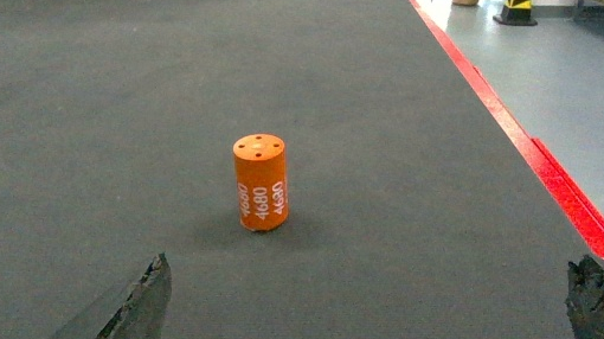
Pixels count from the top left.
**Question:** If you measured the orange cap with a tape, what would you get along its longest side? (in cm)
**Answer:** approximately 8.7 cm

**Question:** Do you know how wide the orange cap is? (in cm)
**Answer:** approximately 4.3 cm

